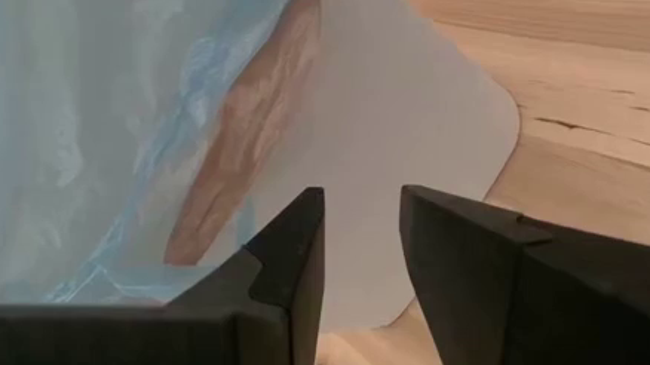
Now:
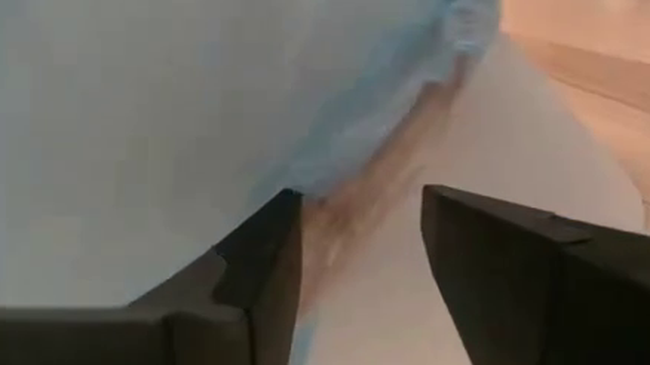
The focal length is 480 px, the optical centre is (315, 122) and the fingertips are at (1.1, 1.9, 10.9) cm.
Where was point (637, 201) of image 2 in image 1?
[512, 105]
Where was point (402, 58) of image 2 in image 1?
out of view
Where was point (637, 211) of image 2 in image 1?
[513, 114]
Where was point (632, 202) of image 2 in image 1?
[508, 107]
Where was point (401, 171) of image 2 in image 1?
[292, 62]
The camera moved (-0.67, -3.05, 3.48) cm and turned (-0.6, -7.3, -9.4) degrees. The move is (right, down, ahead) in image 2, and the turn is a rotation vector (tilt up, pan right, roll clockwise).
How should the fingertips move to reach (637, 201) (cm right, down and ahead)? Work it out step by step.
In image 1: (512, 105)
Lens distortion: small
With the camera's turn undone = (512, 105) rotated by (0.6, 7.3, 9.4) degrees = (588, 138)
Disparity in y = 138 - 201 = -63 px
Pixels from centre = 138 - 122 = 16 px
Depth = (focal length * move down - pixels from centre * move ahead) / disparity = (480 * (-3.05) - 16 * 3.48) / (-63) = (-1464 - 55.68) / (-63) = -1519.68 / (-63) = 24.1 cm
Right of the camera = (x - centre x) * depth / focal length = (637 - 315) * 24.1 / 480 = 16.2 cm
Down from the camera = (y - centre y) * depth / focal length = (201 - 122) * 24.1 / 480 = 4.0 cm
From the fingertips = (right, down, depth) - fingertips = (16.2, 4.0, 24.1) - (1.1, 1.9, 10.9) = (15.1, 2.1, 13.2) cm
Between the fingers? no
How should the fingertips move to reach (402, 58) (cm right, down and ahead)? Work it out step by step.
In image 1: out of view, so can't triangulate
Depth by eye: about 9.8 cm
Right of the camera = (x - centre x) * depth / focal length = (402 - 315) * 9.8 / 480 = 1.8 cm
Down from the camera = (y - centre y) * depth / focal length = (58 - 122) * 9.8 / 480 = -1.3 cm
From the fingertips = (right, down, depth) - fingertips = (1.8, -1.3, 9.8) - (1.1, 1.9, 10.9) = (0.7, -3.2, -1.1) cm
Between the fingers? no
